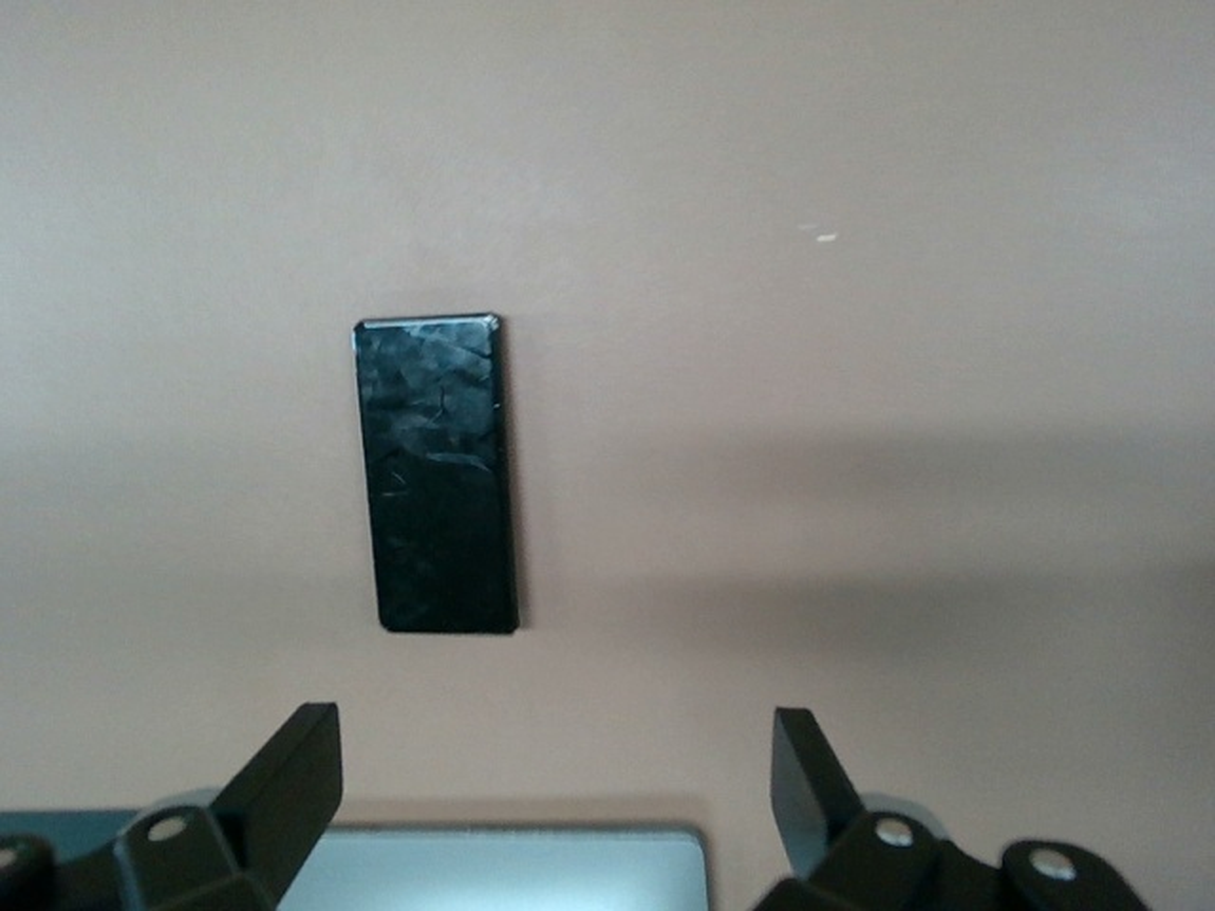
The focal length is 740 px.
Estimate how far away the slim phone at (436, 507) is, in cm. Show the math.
Actual size ≈ 15.8 cm
Edges: (426, 318), (444, 633)
Size in pixels = sqrt((444 - 426)^2 + (633 - 318)^2) = 316 px
Distance from the camera = focal length * actual size / size in pixels = 740 * 15.8 / 316 = 37.0 cm
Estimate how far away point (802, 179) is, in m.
0.324
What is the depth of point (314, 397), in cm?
36.9
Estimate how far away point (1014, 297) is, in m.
0.322
